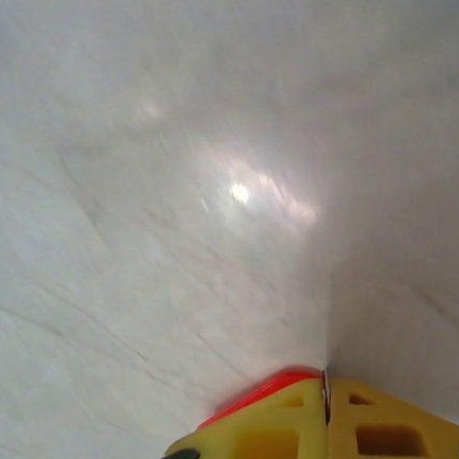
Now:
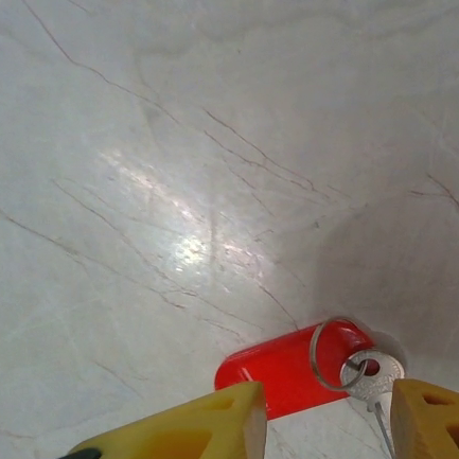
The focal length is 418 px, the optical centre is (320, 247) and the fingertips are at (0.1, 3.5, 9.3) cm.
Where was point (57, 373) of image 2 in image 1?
[77, 426]
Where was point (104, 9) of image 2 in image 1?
[15, 109]
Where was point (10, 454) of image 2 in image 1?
out of view
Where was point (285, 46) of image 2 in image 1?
[211, 140]
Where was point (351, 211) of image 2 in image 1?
[317, 309]
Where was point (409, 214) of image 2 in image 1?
[382, 313]
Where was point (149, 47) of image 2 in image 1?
[71, 145]
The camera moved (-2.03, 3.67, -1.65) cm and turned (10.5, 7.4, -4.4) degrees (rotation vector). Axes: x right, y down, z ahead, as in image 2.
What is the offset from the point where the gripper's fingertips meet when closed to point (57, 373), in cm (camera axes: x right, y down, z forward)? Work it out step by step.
In image 1: (77, 426)
Lens distortion: small
With the camera's turn undone = (77, 426) rotated by (-10.5, -7.4, 4.4) degrees = (-54, 523)
Shift in y = 523 − 373 = 150 px
Pixels from centre = 523 − 247 = 276 px
Depth = (focal length × move down − pixels from centre × move ahead) ÷ shift = (418 × 3.67 − 276 × (-1.65)) ÷ 150 = (1534.06 − (-455.4)) ÷ 150 = 1989.46 ÷ 150 = 13.3 cm
Right of the camera = (x − centre x) × depth ÷ focal length = (57 − 320) × 13.3 ÷ 418 = -8.4 cm
Down from the camera = (y − centre y) × depth ÷ focal length = (373 − 247) × 13.3 ÷ 418 = 4.0 cm
From the fingertips = (right, down, depth) − fingertips = (-8.4, 4.0, 13.3) − (0.1, 3.5, 9.3) = (-8.5, 0.5, 4.0) cm
If I closed now, would that point be between the fingertips? no
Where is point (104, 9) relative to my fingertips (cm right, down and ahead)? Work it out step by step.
In image 1: (15, 109)
Lens distortion: small
With the camera's turn undone = (15, 109) rotated by (-10.5, -7.4, 4.4) degrees = (-48, 154)
Shift in x = -48 − 104 = -152 px
Pixels from centre = -48 − 320 = -368 px
Depth = (focal length × move right − pixels from centre × move ahead) ÷ shift = (418 × (-2.03) − (-368) × (-1.65)) ÷ (-152) = (-848.54 − 607.2) ÷ (-152) = -1455.74 ÷ (-152) = 9.6 cm
Right of the camera = (x − centre x) × depth ÷ focal length = (104 − 320) × 9.6 ÷ 418 = -5.0 cm
Down from the camera = (y − centre y) × depth ÷ focal length = (9 − 247) × 9.6 ÷ 418 = -5.5 cm
From the fingertips = (right, down, depth) − fingertips = (-5.0, -5.5, 9.6) − (0.1, 3.5, 9.3) = (-5.1, -9.0, 0.3) cm
If I closed now, would that point be between the fingertips? no
